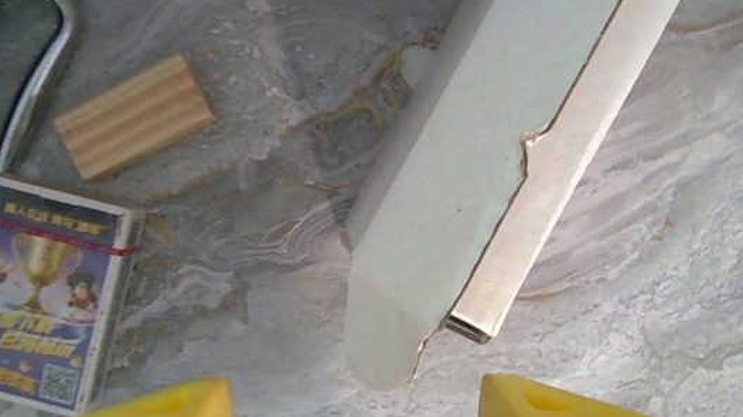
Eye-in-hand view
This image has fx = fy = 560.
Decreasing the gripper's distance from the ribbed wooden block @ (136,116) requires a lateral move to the left.
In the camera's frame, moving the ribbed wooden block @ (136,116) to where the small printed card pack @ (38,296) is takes 3.8 cm to the left, 7.3 cm down and 0.4 cm back.
